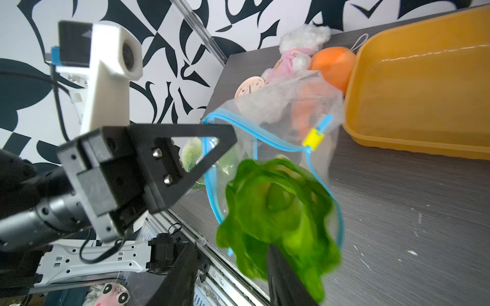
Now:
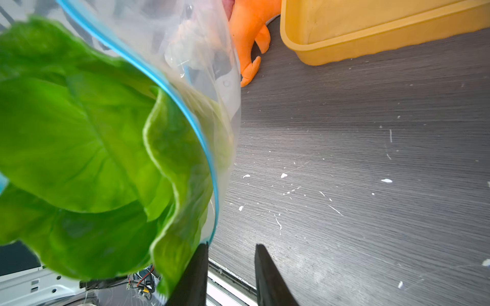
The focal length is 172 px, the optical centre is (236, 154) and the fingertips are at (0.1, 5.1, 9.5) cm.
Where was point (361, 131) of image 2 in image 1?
[395, 207]
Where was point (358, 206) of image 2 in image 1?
[385, 266]
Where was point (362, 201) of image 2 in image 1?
[389, 263]
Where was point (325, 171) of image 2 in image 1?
[361, 230]
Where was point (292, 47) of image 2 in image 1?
[350, 133]
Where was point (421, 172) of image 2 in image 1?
[442, 254]
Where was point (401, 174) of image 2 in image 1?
[425, 251]
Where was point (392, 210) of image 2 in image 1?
[414, 277]
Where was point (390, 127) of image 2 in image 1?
[420, 211]
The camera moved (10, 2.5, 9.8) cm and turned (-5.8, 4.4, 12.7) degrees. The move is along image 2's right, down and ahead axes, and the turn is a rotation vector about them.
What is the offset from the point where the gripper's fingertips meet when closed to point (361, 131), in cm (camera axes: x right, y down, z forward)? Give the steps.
Same point in image 1: (395, 207)
Lens distortion: small, but non-square pixels can throw off triangulation
Estimated depth ≈ 24.5 cm
Right of the camera ≈ 18.0 cm
Down from the camera ≈ -3.1 cm
From the fingertips = (right, down, depth) - fingertips = (18.0, -3.1, 24.5) - (0.1, 5.1, 9.5) = (17.9, -8.2, 15.0) cm
If I closed now, would that point be between the fingertips? no
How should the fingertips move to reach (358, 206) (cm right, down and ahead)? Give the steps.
Same point in image 1: (385, 266)
Lens distortion: small, but non-square pixels can throw off triangulation
Estimated depth ≈ 23.6 cm
Right of the camera ≈ 16.9 cm
Down from the camera ≈ 6.7 cm
From the fingertips = (right, down, depth) - fingertips = (16.9, 6.7, 23.6) - (0.1, 5.1, 9.5) = (16.8, 1.6, 14.1) cm
If I closed now, would that point be between the fingertips? no
